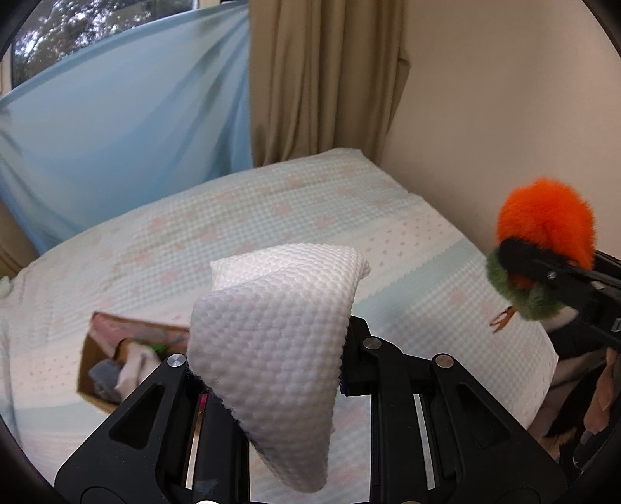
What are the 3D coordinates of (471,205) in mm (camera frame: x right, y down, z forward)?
(581, -135, 712)

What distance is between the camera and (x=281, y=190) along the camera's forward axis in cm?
73.3

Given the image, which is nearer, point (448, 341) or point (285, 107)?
point (448, 341)

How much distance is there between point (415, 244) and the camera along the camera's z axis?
61.9cm

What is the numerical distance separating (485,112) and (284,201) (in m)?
0.729

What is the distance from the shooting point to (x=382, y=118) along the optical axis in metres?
0.898

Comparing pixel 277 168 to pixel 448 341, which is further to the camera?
pixel 277 168

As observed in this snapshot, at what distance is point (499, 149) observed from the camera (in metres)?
0.541

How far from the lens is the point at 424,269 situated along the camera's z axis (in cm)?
56.7

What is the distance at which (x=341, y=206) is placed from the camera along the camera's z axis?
2.319 feet

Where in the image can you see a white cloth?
[272,341]

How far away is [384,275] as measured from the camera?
1.807 feet

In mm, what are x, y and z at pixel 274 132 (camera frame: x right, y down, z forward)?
(-126, -395, 781)

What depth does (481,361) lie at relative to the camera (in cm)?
39.2

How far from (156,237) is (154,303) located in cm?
20.8

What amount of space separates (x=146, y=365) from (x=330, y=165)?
0.810m

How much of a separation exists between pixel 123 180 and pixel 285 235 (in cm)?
65.2

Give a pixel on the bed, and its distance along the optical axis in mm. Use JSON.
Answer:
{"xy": [311, 202], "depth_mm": 711}

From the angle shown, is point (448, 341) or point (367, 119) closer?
point (448, 341)
